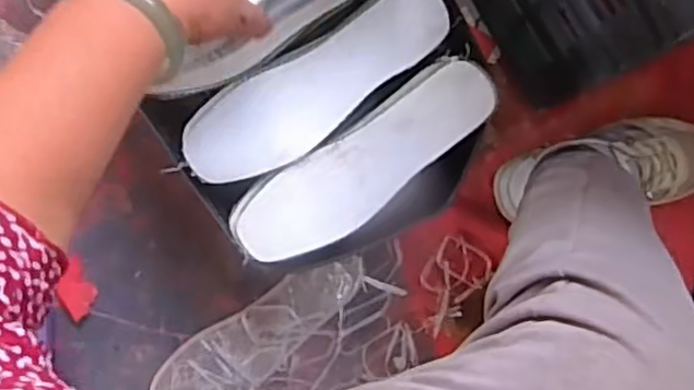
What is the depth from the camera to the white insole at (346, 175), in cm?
56.8
